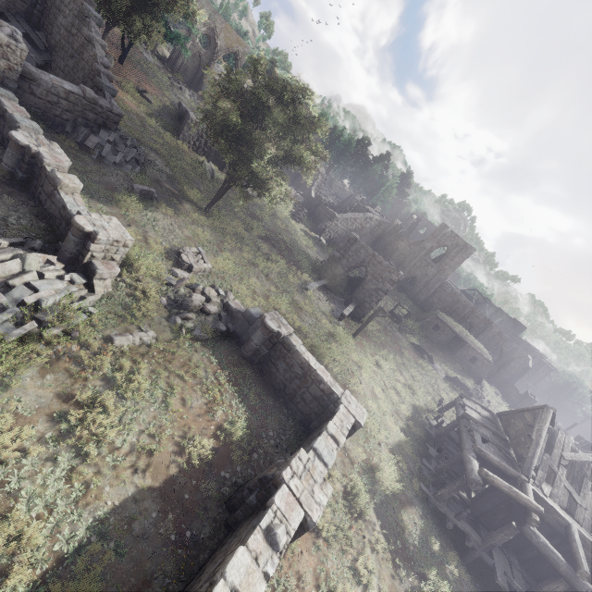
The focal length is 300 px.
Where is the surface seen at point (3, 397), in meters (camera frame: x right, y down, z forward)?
(-6.39, 2.21, 6.46)

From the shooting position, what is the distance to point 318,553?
29.7 ft

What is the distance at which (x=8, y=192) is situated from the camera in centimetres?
1041

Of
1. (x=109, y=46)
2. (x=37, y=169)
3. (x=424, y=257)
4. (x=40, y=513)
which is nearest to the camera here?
(x=40, y=513)

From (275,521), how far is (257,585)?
1.13m

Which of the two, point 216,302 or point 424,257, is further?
point 424,257

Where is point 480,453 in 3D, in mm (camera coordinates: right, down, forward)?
(9585, 8192, 15375)

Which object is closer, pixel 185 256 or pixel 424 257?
pixel 185 256

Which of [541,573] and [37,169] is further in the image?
[541,573]

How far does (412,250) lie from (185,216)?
35.4 meters

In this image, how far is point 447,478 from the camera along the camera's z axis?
54.4 feet

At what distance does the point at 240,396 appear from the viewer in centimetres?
1122

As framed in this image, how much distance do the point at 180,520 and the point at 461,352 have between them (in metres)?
36.4

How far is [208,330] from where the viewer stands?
40.3 ft

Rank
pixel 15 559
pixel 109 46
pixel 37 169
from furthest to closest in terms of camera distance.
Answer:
1. pixel 109 46
2. pixel 37 169
3. pixel 15 559

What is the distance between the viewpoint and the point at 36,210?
10633mm

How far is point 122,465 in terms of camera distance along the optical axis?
7102 mm

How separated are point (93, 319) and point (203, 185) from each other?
17225 millimetres

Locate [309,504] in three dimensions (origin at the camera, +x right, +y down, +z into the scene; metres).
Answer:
(0.32, 4.91, 6.96)

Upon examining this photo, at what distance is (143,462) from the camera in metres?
7.52

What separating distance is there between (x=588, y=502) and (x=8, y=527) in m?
22.6

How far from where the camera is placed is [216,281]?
1565 centimetres

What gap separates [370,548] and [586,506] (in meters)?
12.4
